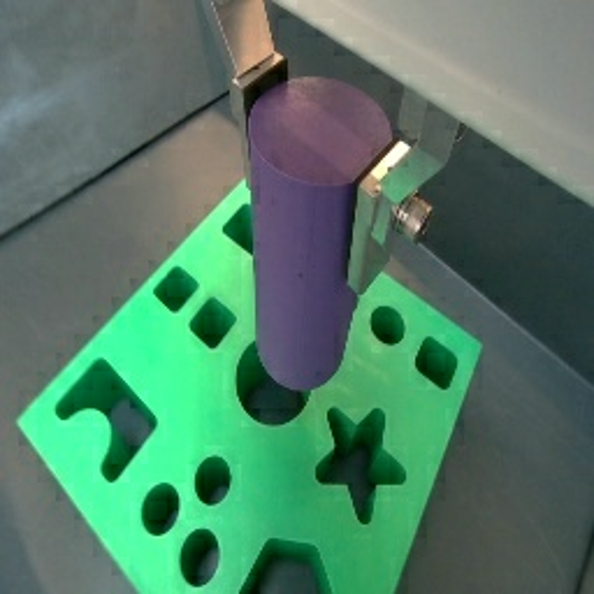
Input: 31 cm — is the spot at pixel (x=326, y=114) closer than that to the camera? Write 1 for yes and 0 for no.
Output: 1
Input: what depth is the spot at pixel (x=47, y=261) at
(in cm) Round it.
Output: I'd say 35 cm.
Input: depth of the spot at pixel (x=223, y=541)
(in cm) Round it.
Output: Roughly 20 cm.
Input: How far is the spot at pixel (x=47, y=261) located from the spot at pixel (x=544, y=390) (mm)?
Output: approx 467 mm
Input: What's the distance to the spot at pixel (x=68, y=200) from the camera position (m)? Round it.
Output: Around 0.39 m.
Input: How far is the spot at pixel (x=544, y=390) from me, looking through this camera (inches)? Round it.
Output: Its depth is about 12 in.
